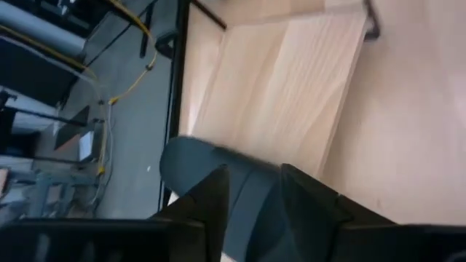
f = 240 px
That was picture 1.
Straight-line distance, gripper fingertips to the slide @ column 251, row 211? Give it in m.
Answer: 0.096 m.
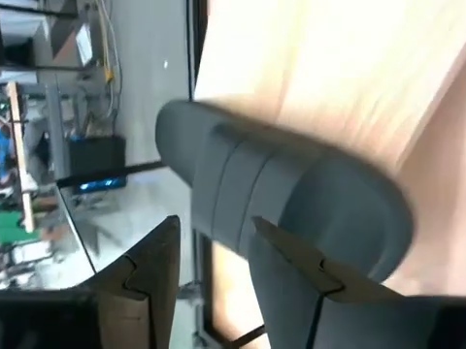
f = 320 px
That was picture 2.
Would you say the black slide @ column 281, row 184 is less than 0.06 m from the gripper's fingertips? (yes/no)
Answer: No.
